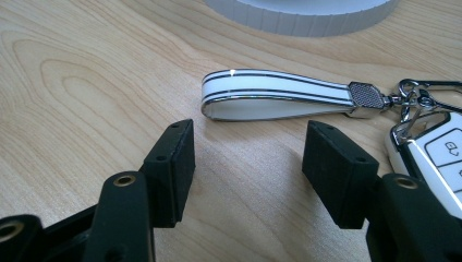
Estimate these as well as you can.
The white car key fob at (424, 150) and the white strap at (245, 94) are 8 cm apart.
